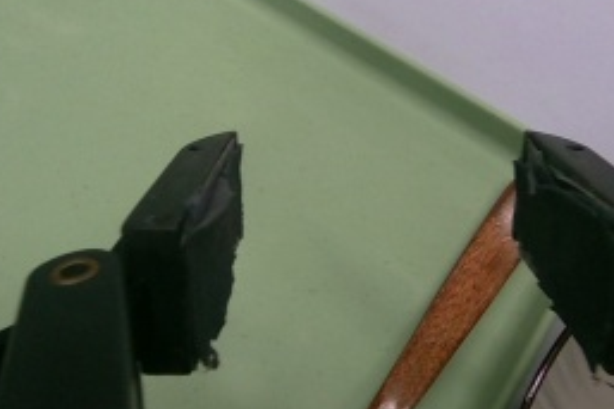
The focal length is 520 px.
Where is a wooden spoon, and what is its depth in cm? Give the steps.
Location: (490, 257)
Edges: (433, 304), (471, 329)
Size in the image = √((471 - 433)² + (329 - 304)²) = 45 px
Real size ≈ 1.3 cm
Depth = focal length × real size / size in the image = 520 × 1.3 / 45 = 15.0 cm
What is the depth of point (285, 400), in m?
0.146
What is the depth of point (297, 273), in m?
0.163
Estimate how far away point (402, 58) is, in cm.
19.0
